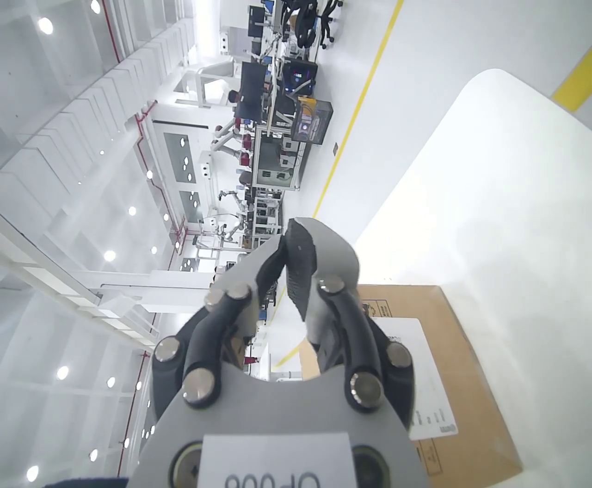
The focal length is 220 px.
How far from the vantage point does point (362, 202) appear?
71.30 inches

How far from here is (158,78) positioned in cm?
447.9

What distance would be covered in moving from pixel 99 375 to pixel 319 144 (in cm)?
603.5

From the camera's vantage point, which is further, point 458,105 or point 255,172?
point 255,172

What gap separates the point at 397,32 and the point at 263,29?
12.627 ft

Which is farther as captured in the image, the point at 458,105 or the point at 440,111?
the point at 440,111

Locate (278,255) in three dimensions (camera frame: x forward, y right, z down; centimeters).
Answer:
(11.2, -0.5, 1.0)

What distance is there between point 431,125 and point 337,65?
6.698ft

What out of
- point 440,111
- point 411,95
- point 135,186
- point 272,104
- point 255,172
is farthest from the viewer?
point 135,186

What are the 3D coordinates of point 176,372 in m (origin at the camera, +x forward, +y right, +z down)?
(0.062, -0.032, 0.039)

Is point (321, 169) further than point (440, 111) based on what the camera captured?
Yes

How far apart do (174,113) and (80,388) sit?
6.209 metres

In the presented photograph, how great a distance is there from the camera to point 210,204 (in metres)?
6.973

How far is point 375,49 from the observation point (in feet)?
5.665

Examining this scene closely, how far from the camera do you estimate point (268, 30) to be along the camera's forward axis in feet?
13.220

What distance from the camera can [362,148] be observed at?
1.869 m

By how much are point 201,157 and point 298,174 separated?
364.4cm

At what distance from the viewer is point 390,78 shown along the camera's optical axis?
5.004ft

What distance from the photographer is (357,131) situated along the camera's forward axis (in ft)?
6.481

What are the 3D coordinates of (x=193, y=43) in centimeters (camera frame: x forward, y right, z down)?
(514.1, -229.8, -475.1)

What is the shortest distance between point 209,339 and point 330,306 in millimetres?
41

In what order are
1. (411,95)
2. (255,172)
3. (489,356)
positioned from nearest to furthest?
(489,356) → (411,95) → (255,172)

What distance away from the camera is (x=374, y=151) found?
1.673m
